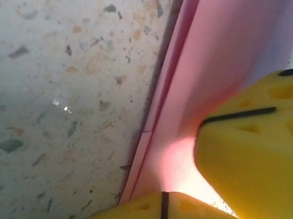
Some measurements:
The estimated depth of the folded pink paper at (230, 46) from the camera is 9.6 cm.
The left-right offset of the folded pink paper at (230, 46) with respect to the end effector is 2.3 cm to the right.
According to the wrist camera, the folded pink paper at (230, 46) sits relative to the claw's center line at 4.9 cm up.
